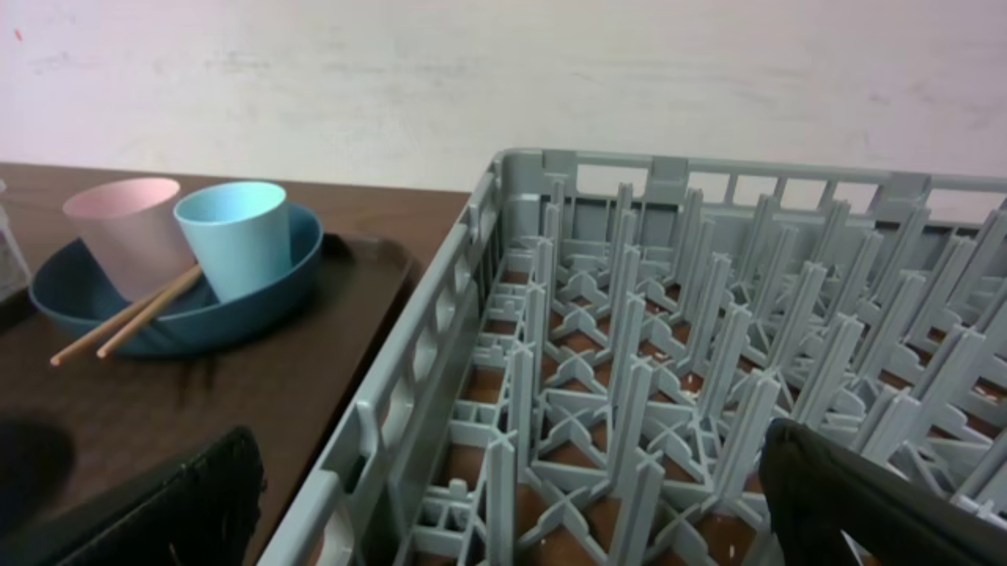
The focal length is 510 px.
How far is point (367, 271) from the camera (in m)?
0.46
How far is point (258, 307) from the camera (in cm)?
35.5
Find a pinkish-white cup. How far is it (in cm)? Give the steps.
Pixel: (120, 213)
Edge pixels: (95, 256), (175, 204)
Apparent span = √((175 - 95)² + (256 - 204)²) = 95 px
Real span ≈ 7.0 cm
Distance from the camera = focal length · real span / apparent span = 510 · 7.0 / 95 = 37.6 cm
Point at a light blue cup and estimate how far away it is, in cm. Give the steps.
Pixel: (246, 230)
Edge pixels: (197, 256), (287, 211)
Apparent span = √((287 - 197)² + (256 - 211)²) = 101 px
Real span ≈ 7.0 cm
Distance from the camera = focal length · real span / apparent span = 510 · 7.0 / 101 = 35.3 cm
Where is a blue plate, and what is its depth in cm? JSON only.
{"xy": [200, 324], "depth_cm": 33.4}
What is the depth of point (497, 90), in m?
0.56
